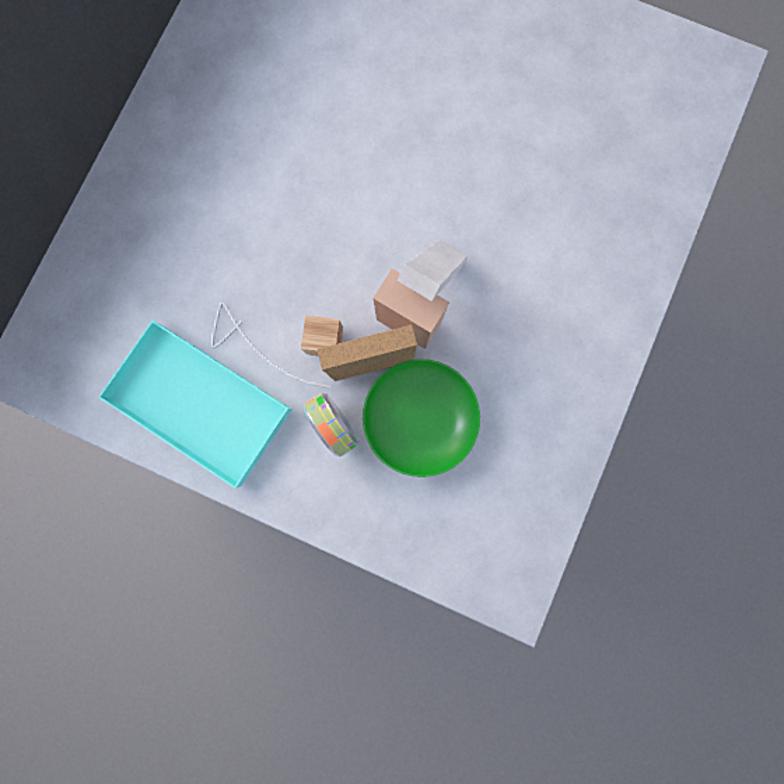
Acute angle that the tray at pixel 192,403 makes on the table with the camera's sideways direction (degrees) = 33
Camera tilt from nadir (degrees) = 6
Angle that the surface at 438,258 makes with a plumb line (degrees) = 39
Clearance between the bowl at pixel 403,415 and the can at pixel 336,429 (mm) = 10
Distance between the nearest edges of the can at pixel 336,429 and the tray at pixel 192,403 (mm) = 28
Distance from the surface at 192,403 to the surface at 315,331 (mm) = 210
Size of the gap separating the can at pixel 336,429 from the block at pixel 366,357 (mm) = 22
